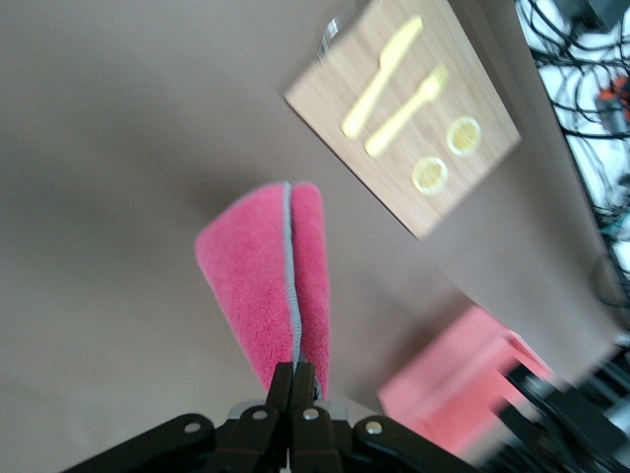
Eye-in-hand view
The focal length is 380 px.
1. Please identify which of the surface at [460, 117] and the cloth is nearest the camera. If something is missing from the image, reply null.
the cloth
2. Estimate depth: the surface at [74, 112]. Report lengths in millimetres. Roughly is fine.
439 mm
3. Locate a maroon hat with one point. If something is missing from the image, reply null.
null
4. how far away is the surface at [612, 300] from the camera in this shot
Report lengths in millimetres. Roughly is fine.
1020 mm
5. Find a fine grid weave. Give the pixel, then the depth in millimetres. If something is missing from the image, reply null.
null
